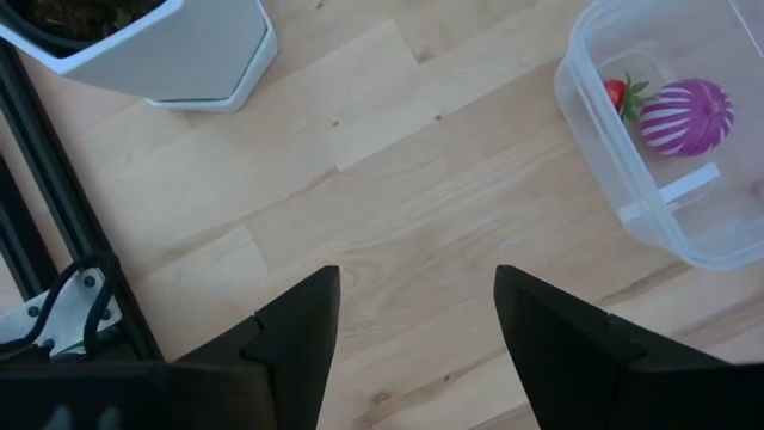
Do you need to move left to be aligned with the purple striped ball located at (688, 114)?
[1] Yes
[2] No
[2] No
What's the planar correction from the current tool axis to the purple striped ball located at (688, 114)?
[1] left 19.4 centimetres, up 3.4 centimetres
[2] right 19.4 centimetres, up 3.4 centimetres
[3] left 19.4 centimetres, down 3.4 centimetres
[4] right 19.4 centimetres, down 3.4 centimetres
[2] right 19.4 centimetres, up 3.4 centimetres
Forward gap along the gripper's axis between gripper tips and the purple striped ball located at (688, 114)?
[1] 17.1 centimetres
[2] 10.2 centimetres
[1] 17.1 centimetres
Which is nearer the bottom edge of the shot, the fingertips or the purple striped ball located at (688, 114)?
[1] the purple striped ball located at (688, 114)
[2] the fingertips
[2] the fingertips
